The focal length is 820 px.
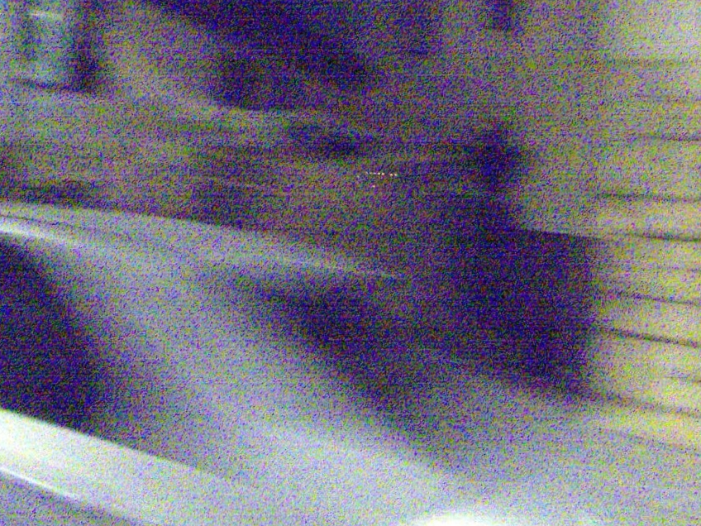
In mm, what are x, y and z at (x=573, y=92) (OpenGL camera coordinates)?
(4608, 3484, -17898)

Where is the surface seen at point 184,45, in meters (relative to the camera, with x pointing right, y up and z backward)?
(-2.17, 2.72, -10.31)

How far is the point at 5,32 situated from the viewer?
760 centimetres

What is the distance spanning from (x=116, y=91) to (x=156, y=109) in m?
0.79

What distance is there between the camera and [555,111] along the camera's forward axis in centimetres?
1764

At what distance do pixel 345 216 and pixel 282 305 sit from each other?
5.05 meters

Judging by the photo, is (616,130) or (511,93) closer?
(511,93)

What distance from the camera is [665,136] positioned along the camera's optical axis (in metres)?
5.14

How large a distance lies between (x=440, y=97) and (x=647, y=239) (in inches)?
449

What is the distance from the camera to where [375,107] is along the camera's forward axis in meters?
15.5

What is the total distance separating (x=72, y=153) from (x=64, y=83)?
2.38 ft

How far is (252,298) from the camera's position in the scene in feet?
6.55

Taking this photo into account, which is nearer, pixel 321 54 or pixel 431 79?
pixel 321 54

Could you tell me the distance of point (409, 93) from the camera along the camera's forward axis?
51.8 ft

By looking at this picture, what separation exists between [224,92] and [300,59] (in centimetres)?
181

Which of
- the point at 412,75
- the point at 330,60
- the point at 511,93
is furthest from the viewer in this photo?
the point at 511,93

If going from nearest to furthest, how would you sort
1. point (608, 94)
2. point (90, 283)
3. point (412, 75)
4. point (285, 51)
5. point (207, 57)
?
1. point (90, 283)
2. point (207, 57)
3. point (285, 51)
4. point (412, 75)
5. point (608, 94)

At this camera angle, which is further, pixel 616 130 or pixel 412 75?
pixel 616 130

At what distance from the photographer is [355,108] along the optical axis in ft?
50.0

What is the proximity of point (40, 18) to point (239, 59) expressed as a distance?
11.8 ft

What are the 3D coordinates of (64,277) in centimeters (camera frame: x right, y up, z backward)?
(-70, -3, -192)

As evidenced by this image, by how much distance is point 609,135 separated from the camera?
60.7ft

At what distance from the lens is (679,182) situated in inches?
200
